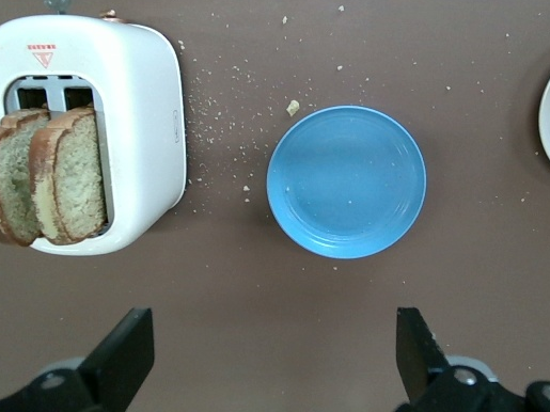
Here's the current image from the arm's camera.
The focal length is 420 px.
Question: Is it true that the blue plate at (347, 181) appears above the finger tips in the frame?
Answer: yes

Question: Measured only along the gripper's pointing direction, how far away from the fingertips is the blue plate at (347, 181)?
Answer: approx. 37.2 centimetres

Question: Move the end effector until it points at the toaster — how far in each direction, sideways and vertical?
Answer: 19.5 centimetres left / 12.9 centimetres up

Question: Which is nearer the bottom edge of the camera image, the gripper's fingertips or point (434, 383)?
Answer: point (434, 383)

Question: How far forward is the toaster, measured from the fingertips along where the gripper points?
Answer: approx. 19.8 centimetres

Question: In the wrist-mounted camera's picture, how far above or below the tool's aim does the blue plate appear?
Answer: 0.2 centimetres up

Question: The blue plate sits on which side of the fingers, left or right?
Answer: right

